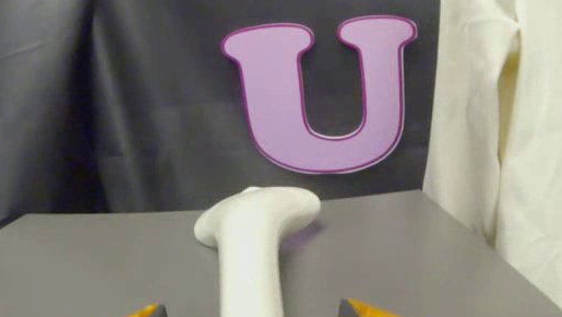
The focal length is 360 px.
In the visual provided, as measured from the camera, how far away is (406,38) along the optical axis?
1.652 feet

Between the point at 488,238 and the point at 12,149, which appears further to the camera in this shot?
the point at 12,149

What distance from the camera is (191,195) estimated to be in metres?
0.630

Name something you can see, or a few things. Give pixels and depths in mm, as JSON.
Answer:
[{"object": "bare grey worktop", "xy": [72, 281], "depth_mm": 241}]

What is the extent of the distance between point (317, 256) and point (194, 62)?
45.0 cm

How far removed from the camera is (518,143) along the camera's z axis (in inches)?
9.25

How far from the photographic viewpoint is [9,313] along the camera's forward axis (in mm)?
185

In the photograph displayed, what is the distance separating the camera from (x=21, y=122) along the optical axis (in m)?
0.407

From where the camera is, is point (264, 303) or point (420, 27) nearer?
point (264, 303)

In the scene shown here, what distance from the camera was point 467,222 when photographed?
288mm

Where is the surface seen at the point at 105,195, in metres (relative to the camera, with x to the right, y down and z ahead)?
(-0.306, 0.073, 0.569)

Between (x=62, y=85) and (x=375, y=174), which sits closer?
(x=62, y=85)

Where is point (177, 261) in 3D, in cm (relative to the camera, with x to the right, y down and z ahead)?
(-8.4, 9.7, 27.4)

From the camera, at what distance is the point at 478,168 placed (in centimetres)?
26.3

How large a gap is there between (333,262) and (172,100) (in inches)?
17.89

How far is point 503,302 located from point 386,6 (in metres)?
0.521

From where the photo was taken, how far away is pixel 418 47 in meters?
0.534

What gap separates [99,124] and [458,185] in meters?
0.532
